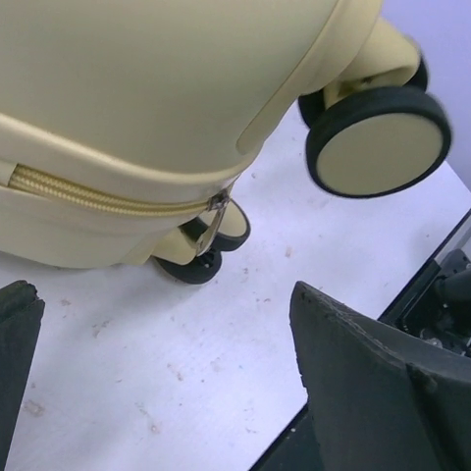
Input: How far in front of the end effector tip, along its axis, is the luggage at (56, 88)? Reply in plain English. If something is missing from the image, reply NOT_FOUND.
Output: That'd be 3.3 cm.
